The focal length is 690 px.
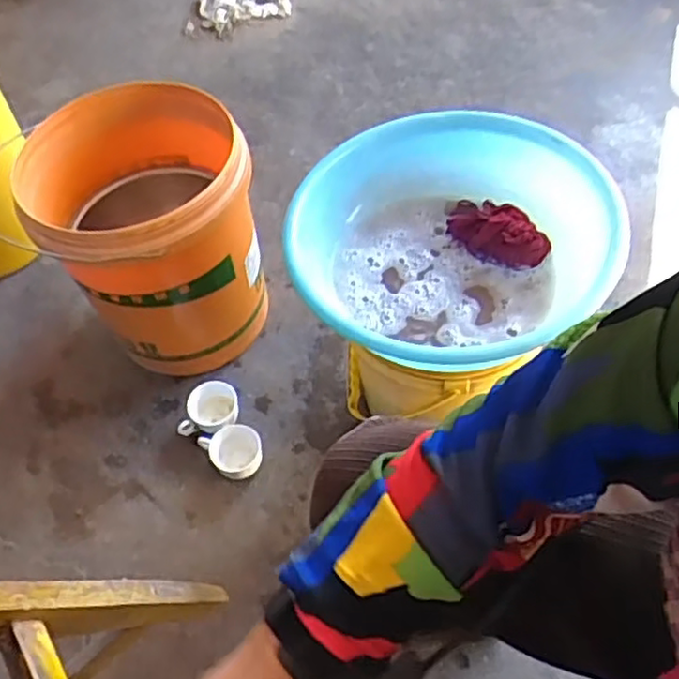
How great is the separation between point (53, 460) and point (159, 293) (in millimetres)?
325

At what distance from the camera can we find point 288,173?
133.4 centimetres

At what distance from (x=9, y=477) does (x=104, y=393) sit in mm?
179

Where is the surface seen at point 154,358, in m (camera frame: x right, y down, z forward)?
(-0.280, 0.029, 1.045)

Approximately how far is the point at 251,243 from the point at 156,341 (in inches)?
8.00

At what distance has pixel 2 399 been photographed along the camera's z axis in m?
1.10

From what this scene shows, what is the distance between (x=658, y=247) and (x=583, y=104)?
1.312 ft

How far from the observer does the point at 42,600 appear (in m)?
0.54

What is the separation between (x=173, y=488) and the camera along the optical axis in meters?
0.99

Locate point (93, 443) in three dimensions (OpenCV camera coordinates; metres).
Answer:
(-0.368, 0.155, 1.033)

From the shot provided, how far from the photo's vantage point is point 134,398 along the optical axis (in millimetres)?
1075

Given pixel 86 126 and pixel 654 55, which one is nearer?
pixel 86 126

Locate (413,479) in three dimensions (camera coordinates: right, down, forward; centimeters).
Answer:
(4.2, 8.1, 39.9)

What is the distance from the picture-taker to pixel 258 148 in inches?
54.14

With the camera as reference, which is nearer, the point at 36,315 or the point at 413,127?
the point at 413,127

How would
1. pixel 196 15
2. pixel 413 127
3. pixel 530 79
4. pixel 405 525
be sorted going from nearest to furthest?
pixel 405 525
pixel 413 127
pixel 530 79
pixel 196 15

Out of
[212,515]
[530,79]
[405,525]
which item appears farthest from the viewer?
[530,79]

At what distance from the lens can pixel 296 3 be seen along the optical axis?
1.69m

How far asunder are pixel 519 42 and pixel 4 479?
1.33 meters

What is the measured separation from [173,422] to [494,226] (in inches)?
21.43

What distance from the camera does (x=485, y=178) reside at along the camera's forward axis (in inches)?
35.00

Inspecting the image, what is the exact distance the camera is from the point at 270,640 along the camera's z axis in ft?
1.28
